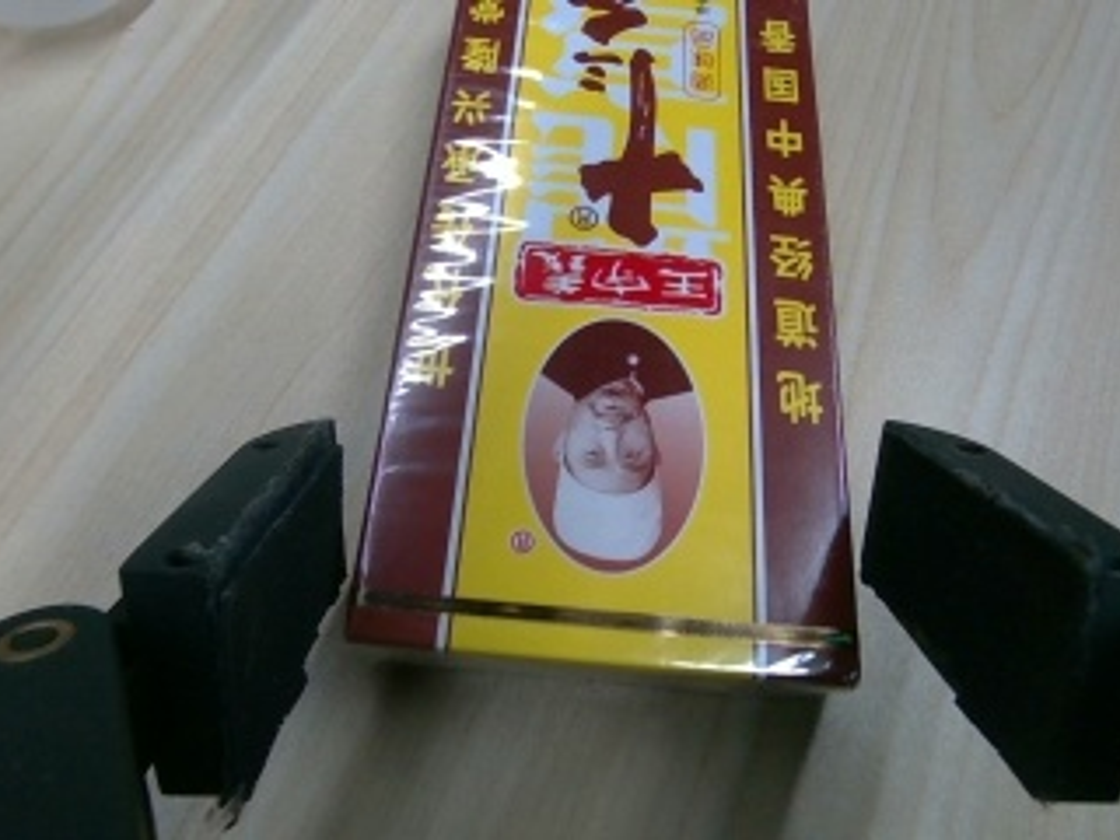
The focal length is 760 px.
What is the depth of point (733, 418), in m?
0.104
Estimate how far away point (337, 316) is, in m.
0.129
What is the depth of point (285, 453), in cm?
8.1
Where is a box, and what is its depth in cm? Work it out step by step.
Pixel: (607, 519)
Opposite edges: (397, 343), (834, 343)
Size in the image = 834 − 397 = 437 px
Physical size ≈ 6.2 cm
Depth = focal length × physical size / size in the image = 760 × 6.2 / 437 = 10.8 cm
